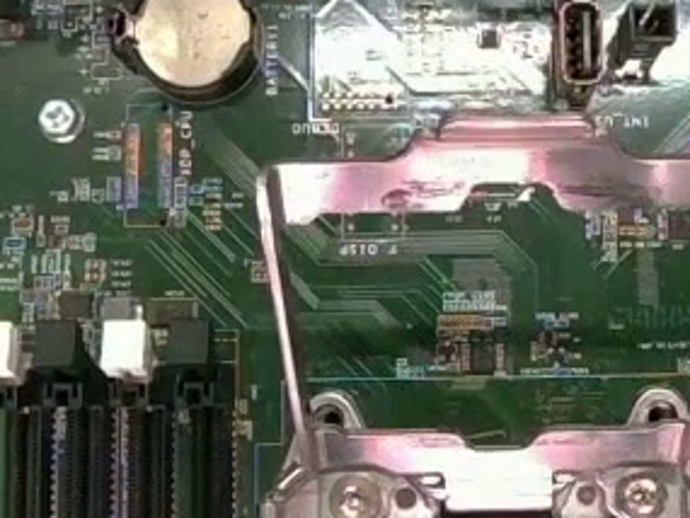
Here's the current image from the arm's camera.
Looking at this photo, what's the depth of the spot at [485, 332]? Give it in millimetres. 162
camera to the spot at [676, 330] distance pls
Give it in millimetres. 159
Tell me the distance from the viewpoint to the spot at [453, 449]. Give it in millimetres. 154
